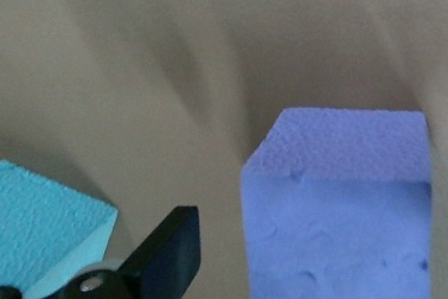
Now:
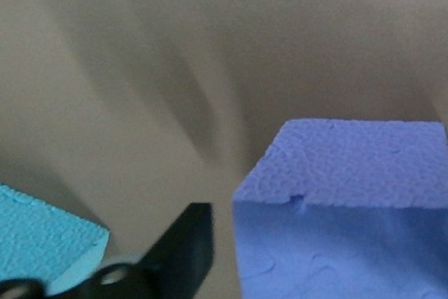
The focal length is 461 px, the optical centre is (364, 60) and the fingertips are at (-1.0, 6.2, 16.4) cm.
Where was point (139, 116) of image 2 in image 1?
[148, 102]
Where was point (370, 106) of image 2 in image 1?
[359, 95]
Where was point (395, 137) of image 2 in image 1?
[381, 123]
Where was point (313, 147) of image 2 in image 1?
[309, 132]
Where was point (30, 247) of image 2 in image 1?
[47, 222]
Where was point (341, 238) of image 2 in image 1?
[334, 208]
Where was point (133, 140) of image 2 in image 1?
[142, 124]
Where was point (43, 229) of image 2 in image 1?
[58, 206]
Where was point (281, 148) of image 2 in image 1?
[280, 133]
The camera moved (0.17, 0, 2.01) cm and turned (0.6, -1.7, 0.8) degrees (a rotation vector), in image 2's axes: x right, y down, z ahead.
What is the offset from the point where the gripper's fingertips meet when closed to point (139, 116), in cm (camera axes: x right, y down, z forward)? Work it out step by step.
Same point in image 1: (148, 102)
Lens distortion: small
With the camera's turn undone = (148, 102) rotated by (-0.6, 1.7, -0.8) degrees = (165, 109)
Parallax in x = 165 - 139 = 26 px
Pixels from centre = 165 - 364 = -199 px
Depth = (focal length * move right - pixels from centre * move ahead) / parallax = (461 * 0.17 - (-199) * 2.01) / 26 = (78.37 - (-399.99)) / 26 = 478.36 / 26 = 18.4 cm
Right of the camera = (x - centre x) * depth / focal length = (139 - 364) * 18.4 / 461 = -9.0 cm
Down from the camera = (y - centre y) * depth / focal length = (116 - 60) * 18.4 / 461 = 2.2 cm
From the fingertips = (right, down, depth) - fingertips = (-9.0, 2.2, 18.4) - (-1.0, 6.2, 16.4) = (-8.0, -4.0, 2.0) cm
Between the fingers? no
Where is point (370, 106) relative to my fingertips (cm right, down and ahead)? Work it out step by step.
Same point in image 1: (359, 95)
Lens distortion: small
With the camera's turn undone = (359, 95) rotated by (-0.6, 1.7, -0.8) degrees = (373, 100)
Parallax in y = 100 - 106 = -6 px, too small to triangulate
Depth by eye: about 17.2 cm
Right of the camera = (x - centre x) * depth / focal length = (370 - 364) * 17.2 / 461 = 0.2 cm
Down from the camera = (y - centre y) * depth / focal length = (106 - 60) * 17.2 / 461 = 1.7 cm
From the fingertips = (right, down, depth) - fingertips = (0.2, 1.7, 17.2) - (-1.0, 6.2, 16.4) = (1.2, -4.5, 0.8) cm
Between the fingers? no
